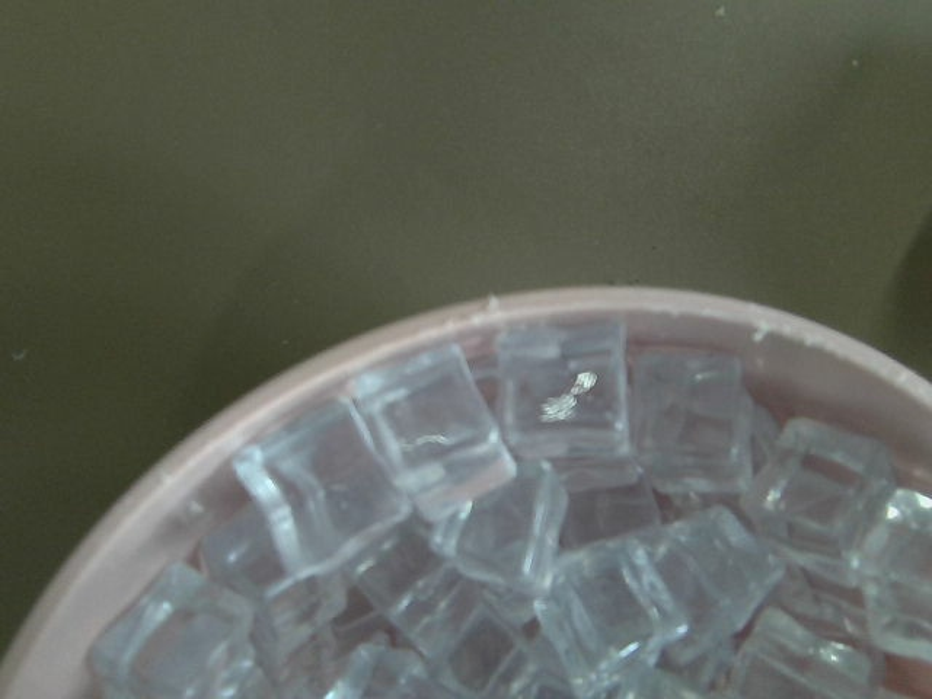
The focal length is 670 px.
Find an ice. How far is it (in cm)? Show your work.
Pixel: (431, 423)
Opposite edges: (384, 455), (486, 405)
Span in the image = sqrt((486 - 384)^2 + (455 - 405)^2) = 114 px
Real span ≈ 2.0 cm
Distance from the camera = focal length * real span / span in the image = 670 * 2.0 / 114 = 11.8 cm
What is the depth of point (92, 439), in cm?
18.8
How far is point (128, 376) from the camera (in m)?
0.189
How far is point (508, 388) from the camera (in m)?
0.120
